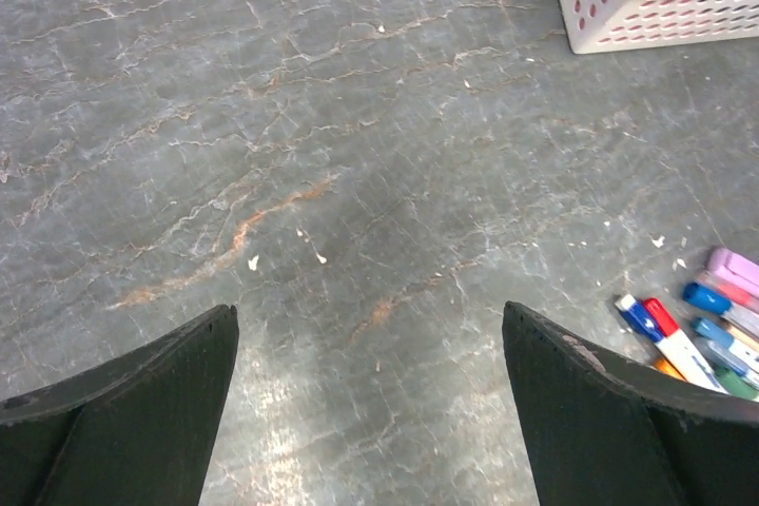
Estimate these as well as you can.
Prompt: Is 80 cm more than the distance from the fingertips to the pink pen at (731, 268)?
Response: yes

